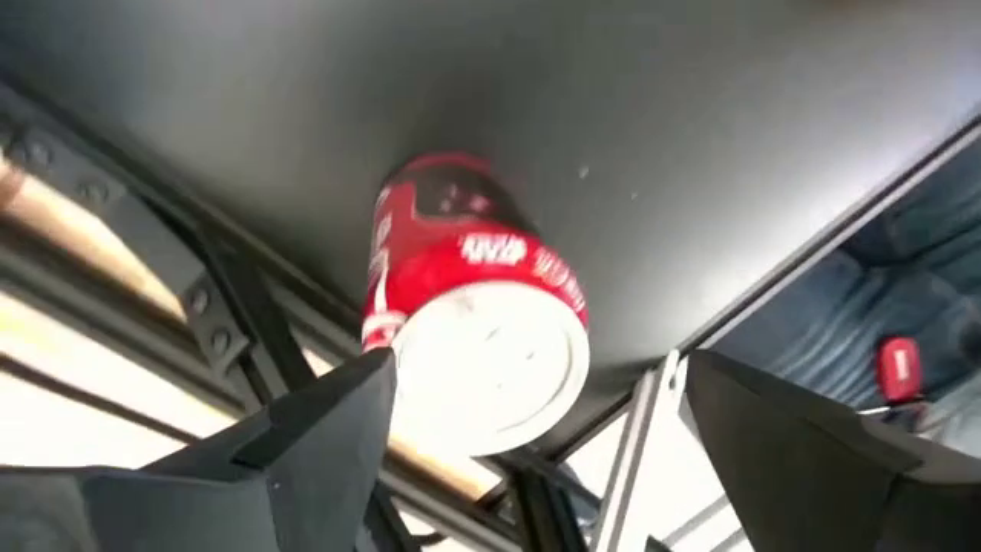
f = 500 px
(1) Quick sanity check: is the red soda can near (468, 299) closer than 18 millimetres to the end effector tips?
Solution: nope
